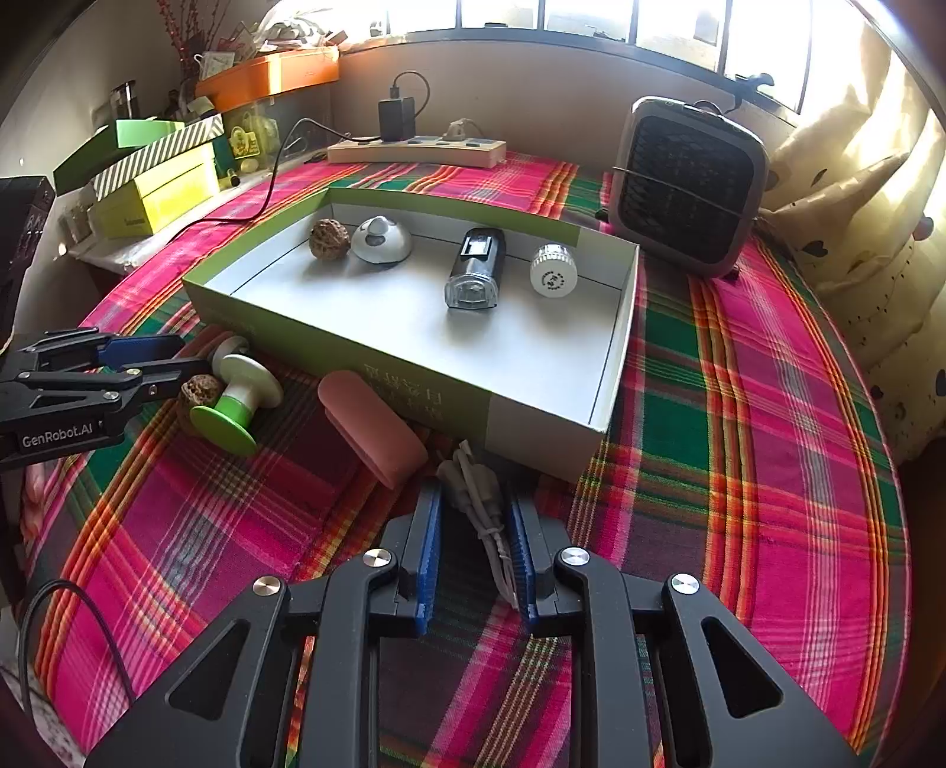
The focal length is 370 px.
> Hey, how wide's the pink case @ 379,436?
about 1.9 centimeters
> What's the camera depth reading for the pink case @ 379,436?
about 12.0 centimeters
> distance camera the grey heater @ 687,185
about 19.6 centimeters
